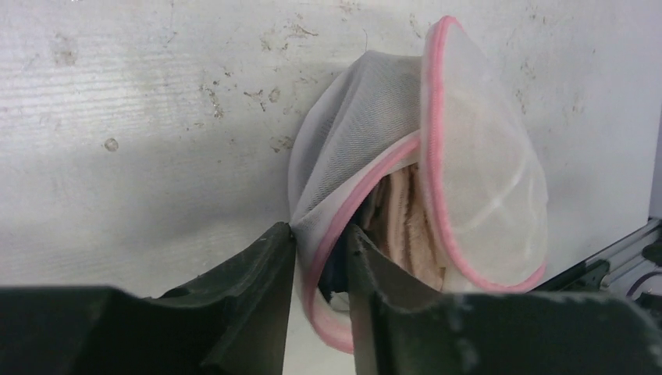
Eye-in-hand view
point (142, 86) or point (659, 149) nearer to camera
point (142, 86)
Does point (114, 354) or point (28, 233) sit farther from the camera?
point (28, 233)
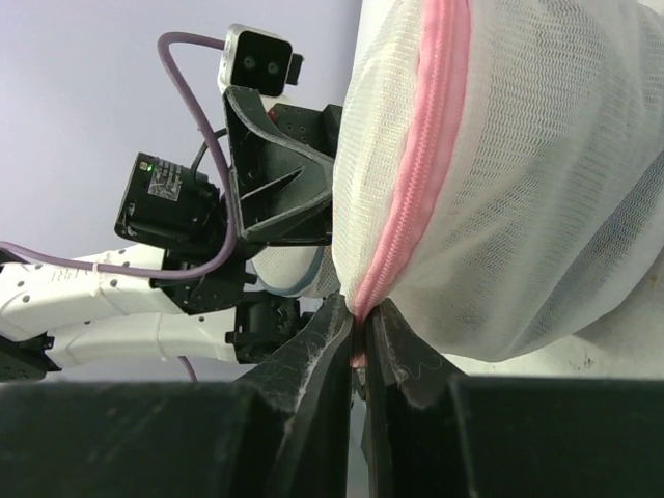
point (6, 59) or point (150, 327) nearer to camera
point (150, 327)
Does point (127, 208) or point (156, 319) sit farther from the camera?
point (156, 319)
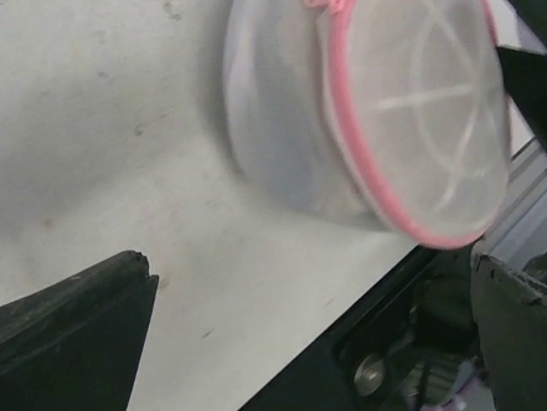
point (413, 296) or point (419, 14) nearer to camera
point (419, 14)
Does point (201, 183) or point (401, 388) sit farther from the camera?
point (401, 388)
